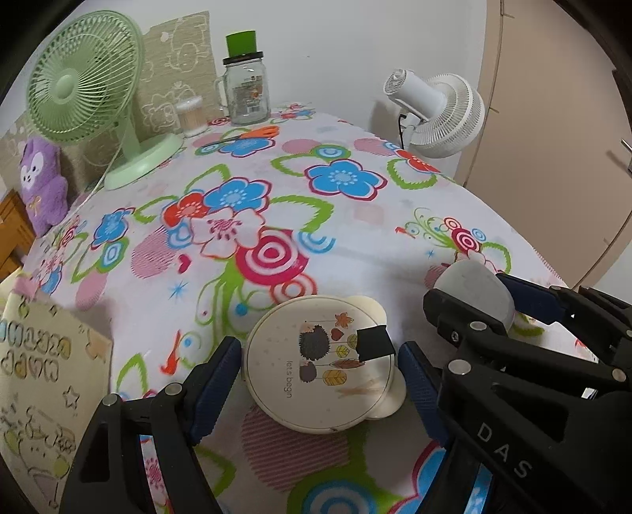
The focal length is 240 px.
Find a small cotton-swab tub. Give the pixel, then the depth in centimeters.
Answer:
(192,116), 34.1 centimeters

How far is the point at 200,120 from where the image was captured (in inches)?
14.18

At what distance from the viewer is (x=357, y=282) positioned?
0.16m

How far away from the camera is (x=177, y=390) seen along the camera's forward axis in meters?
0.07

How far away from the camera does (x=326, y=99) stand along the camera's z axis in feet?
1.73

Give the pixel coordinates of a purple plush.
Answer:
(41, 182)

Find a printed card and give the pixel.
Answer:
(43, 375)

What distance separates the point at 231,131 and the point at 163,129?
19.6 cm

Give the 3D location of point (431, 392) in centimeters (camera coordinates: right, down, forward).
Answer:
(3.9, 4.0, 7.1)

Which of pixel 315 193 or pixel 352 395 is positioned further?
pixel 315 193

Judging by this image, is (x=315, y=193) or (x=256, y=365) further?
(x=315, y=193)

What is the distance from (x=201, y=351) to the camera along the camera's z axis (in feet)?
0.43

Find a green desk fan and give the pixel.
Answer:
[91, 91]

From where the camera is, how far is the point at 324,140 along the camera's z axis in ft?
0.98

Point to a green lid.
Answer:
(241, 44)

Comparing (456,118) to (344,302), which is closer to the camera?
(344,302)

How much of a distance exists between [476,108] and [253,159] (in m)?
0.57

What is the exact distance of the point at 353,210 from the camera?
0.663ft

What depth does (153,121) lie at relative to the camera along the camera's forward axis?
1.147 ft

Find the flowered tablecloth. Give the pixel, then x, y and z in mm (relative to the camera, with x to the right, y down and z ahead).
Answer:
(316,213), at (-1, -53, 200)

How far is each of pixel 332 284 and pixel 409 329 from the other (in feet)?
0.19

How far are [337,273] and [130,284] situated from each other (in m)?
0.17

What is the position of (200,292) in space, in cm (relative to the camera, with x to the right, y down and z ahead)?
(-8.3, 1.1, 15.6)
